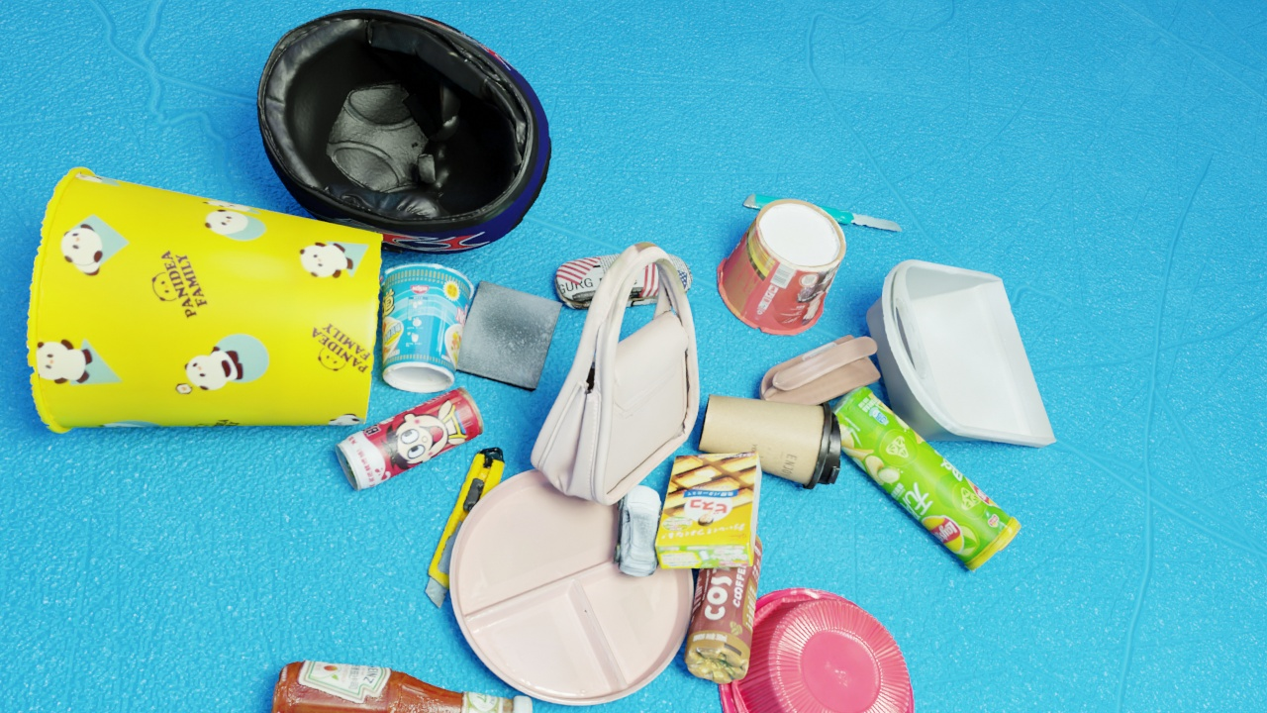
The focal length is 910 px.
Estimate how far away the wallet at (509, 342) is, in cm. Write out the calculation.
Endpoints: (519, 291), (494, 380)
Real size ≈ 10.1 cm
Size in the image = √((519 − 494)² + (380 − 291)²) = 92 px
Distance from the camera = focal length × real size ÷ size in the image = 910 × 10.1 ÷ 92 = 99.9 cm
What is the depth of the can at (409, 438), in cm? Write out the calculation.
Endpoints: (342, 469), (478, 407)
Real size ≈ 14.4 cm
Size in the image = √((478 − 342)² + (469 − 407)²) = 149 px
Distance from the camera = focal length × real size ÷ size in the image = 910 × 14.4 ÷ 149 = 87.9 cm
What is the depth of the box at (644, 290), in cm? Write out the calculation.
Endpoints: (555, 284), (692, 276)
Real size ≈ 16.0 cm
Size in the image = √((692 − 555)² + (284 − 276)²) = 137 px
Distance from the camera = focal length × real size ÷ size in the image = 910 × 16.0 ÷ 137 = 106.3 cm
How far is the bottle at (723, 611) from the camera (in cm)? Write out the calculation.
Endpoints: (756, 540), (738, 680)
Real size ≈ 13.3 cm
Size in the image = √((756 − 738)² + (680 − 540)²) = 141 px
Distance from the camera = focal length × real size ÷ size in the image = 910 × 13.3 ÷ 141 = 85.8 cm
